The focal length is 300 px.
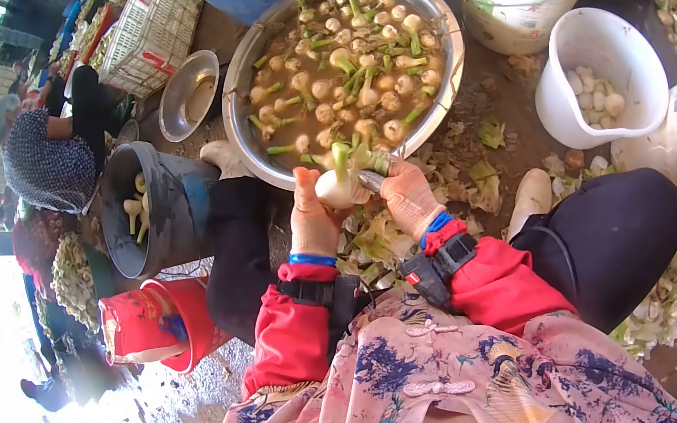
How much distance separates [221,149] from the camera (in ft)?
2.620

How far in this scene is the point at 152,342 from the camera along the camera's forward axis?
60.9 centimetres

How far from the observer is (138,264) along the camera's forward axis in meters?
0.672

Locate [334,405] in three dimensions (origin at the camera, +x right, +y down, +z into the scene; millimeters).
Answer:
(-11, 154, 200)

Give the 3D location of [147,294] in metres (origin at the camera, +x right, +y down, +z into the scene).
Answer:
(-0.542, 0.225, 0.673)

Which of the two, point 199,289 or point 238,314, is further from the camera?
point 199,289

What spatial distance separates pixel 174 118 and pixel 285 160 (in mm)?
644

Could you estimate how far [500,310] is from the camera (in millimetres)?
277

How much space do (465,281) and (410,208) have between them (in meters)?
0.112

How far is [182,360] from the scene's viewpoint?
2.270 ft

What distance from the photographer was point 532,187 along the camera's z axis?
55.0 centimetres

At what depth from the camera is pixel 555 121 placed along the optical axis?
47.1cm

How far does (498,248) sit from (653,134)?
0.454 meters

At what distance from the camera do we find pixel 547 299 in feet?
0.825

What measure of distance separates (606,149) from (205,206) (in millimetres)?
1039

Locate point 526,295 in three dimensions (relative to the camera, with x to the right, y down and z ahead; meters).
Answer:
(0.196, 0.094, 0.260)

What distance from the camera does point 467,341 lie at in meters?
0.249

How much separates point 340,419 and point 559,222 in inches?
12.47

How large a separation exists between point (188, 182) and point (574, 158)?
0.943 meters
